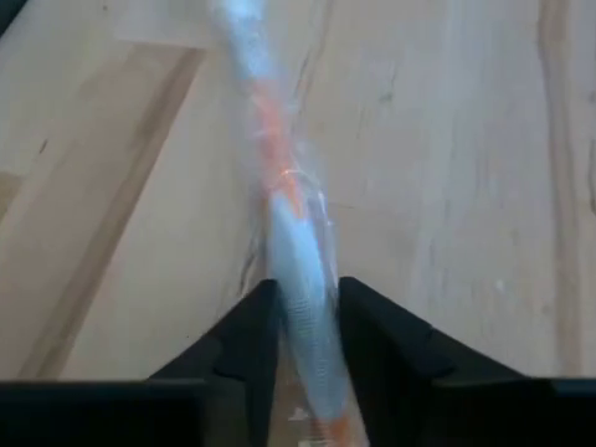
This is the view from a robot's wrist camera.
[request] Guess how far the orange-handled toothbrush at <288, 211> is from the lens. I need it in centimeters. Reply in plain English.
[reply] The z-distance from the camera to the orange-handled toothbrush at <288, 211> is 11.1 centimetres.
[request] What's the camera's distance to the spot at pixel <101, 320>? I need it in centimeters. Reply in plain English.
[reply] The distance between the lens and the spot at pixel <101, 320> is 11.0 centimetres.
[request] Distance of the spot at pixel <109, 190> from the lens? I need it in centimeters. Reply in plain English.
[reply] From the viewpoint of this photo, the spot at pixel <109, 190> is 12.8 centimetres away.
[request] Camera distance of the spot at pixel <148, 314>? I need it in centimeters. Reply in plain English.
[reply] From the lens, the spot at pixel <148, 314> is about 11.1 centimetres away.
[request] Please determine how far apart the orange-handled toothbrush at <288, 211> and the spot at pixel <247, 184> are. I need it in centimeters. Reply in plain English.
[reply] Measured in 3D, the distance from the orange-handled toothbrush at <288, 211> to the spot at pixel <247, 184> is 2.3 centimetres.
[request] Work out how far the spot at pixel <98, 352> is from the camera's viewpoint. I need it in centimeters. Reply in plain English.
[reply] The distance from the camera to the spot at pixel <98, 352> comes out to 10.7 centimetres.
